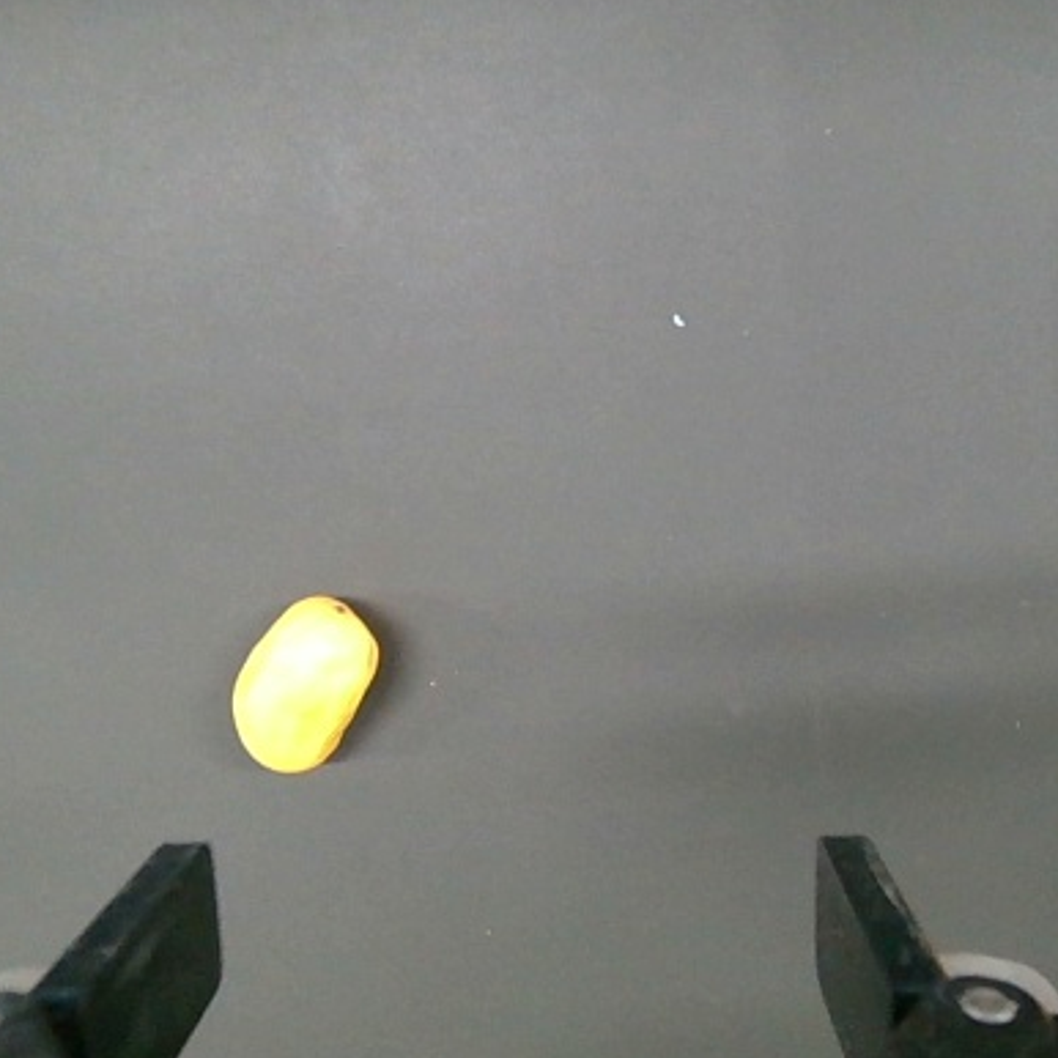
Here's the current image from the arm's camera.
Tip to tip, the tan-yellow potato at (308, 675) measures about 85 mm.
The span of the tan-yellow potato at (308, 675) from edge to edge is 59 mm.
